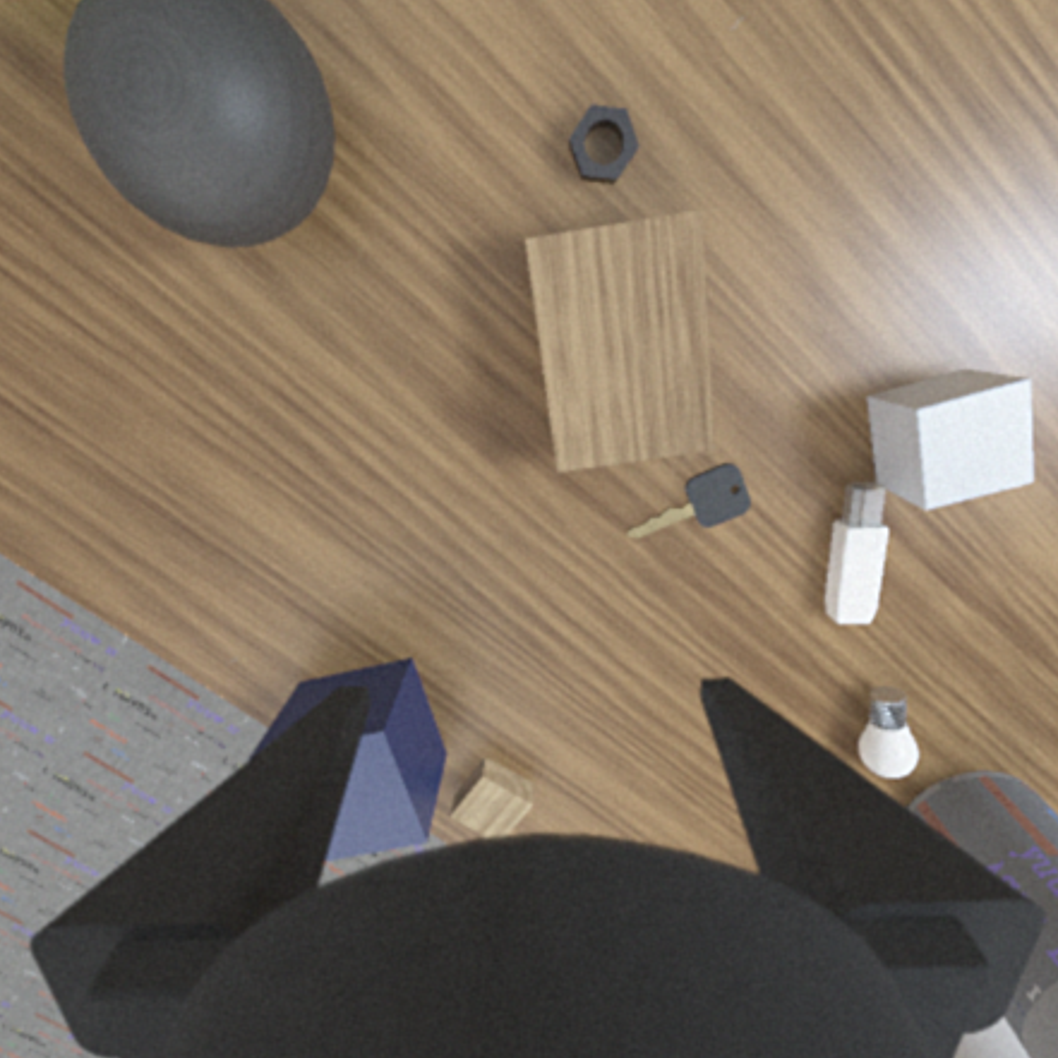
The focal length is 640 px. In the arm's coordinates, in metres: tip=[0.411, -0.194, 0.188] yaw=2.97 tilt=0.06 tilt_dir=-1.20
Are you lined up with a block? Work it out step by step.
Block: pixel (624, 339)
Where the gripper would land: (542, 488)
Error right in the picture: about 0.027 m
Error up in the picture: about 0.056 m
Picture right, in the arm's axes = (cos(yaw), sin(yaw)) = (cos(2.97), sin(2.97)) = (-0.985, 0.171)
Picture up, in the arm's axes = (-sin(yaw), cos(yaw)) = (-0.171, -0.985)
Move = error right * picture right + error up * picture up = 0.027 * (-0.985, 0.171) + 0.056 * (-0.171, -0.985) = (-0.036, -0.051) m
New position = tip + move = (0.411, -0.194) + (-0.036, -0.051) = (0.375, -0.245) m
Distance to move = sqrt((-0.036)^2 + (-0.051)^2) = 0.062 m
Lined up (within 0.02 m)? 0.062 >= 0.02, so no
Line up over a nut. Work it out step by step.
Nut: pixel (612, 123)
Where the gripper would land: (542, 488)
Error right in the picture: about 0.023 m
Error up in the picture: about 0.120 m
Picture right, in the arm's axes = (cos(yaw), sin(yaw)) = (cos(2.97), sin(2.97)) = (-0.985, 0.171)
Picture up, in the arm's axes = (-sin(yaw), cos(yaw)) = (-0.171, -0.985)
Move = error right * picture right + error up * picture up = 0.023 * (-0.985, 0.171) + 0.120 * (-0.171, -0.985) = (-0.043, -0.114) m
New position = tip + move = (0.411, -0.194) + (-0.043, -0.114) = (0.368, -0.308) m
Distance to move = sqrt((-0.043)^2 + (-0.114)^2) = 0.122 m
Already lined up (within 0.02 m)? 0.122 >= 0.02, so no
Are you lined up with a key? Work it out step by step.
Key: pixel (704, 500)
Where the gripper would land: (542, 488)
Error right in the picture: about 0.063 m
Error up in the picture: about -0.004 m
Picture right, in the arm's axes = (cos(yaw), sin(yaw)) = (cos(2.97), sin(2.97)) = (-0.985, 0.171)
Picture up, in the arm's axes = (-sin(yaw), cos(yaw)) = (-0.171, -0.985)
Move = error right * picture right + error up * picture up = 0.063 * (-0.985, 0.171) + (-0.004) * (-0.171, -0.985) = (-0.061, 0.015) m
New position = tip + move = (0.411, -0.194) + (-0.061, 0.015) = (0.350, -0.179) m
Distance to move = sqrt((-0.061)^2 + 0.015^2) = 0.063 m
Lined up (within 0.02 m)? 0.063 >= 0.02, so no
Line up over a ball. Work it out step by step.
Ball: pixel (200, 104)
Where the gripper would land: (542, 488)
Error right in the picture: about -0.080 m
Error up in the picture: about 0.113 m
Picture right, in the arm's axes = (cos(yaw), sin(yaw)) = (cos(2.97), sin(2.97)) = (-0.985, 0.171)
Picture up, in the arm's axes = (-sin(yaw), cos(yaw)) = (-0.171, -0.985)
Move = error right * picture right + error up * picture up = -0.080 * (-0.985, 0.171) + 0.113 * (-0.171, -0.985) = (0.059, -0.125) m
New position = tip + move = (0.411, -0.194) + (0.059, -0.125) = (0.470, -0.319) m
Distance to move = sqrt(0.059^2 + (-0.125)^2) = 0.138 m
Already lined up (within 0.02 m)? 0.138 >= 0.02, so no
